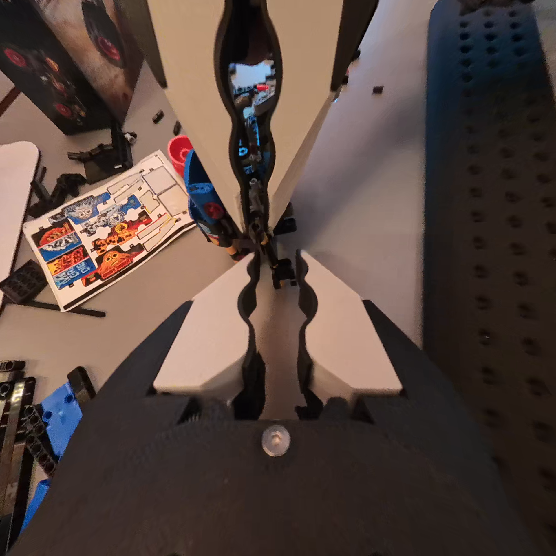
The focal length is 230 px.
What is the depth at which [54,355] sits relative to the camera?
0.181 meters

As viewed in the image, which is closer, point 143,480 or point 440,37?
point 143,480

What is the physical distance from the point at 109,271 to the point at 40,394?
0.332 ft

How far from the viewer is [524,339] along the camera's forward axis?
138 mm

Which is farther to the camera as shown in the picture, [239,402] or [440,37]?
[440,37]

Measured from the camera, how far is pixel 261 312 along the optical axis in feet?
0.586

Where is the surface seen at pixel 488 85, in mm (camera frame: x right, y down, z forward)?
(189, -172, 209)

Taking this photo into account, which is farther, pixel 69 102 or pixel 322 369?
pixel 69 102

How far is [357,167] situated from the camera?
0.712ft

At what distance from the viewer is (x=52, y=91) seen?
227mm

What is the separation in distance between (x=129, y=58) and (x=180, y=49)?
12.12 inches

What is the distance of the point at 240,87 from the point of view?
268 mm

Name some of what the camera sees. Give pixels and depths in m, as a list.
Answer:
- dark set box [60, 69]: 0.212 m
- sticker sheet [105, 228]: 0.217 m
- grey table [135, 331]: 0.182 m

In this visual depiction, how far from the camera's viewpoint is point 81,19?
217 mm

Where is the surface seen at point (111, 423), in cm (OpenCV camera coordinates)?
(-4.0, 3.5, 5.6)

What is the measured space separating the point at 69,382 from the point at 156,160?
210 millimetres

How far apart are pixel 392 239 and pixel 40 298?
0.986 ft

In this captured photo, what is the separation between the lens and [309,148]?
99 millimetres
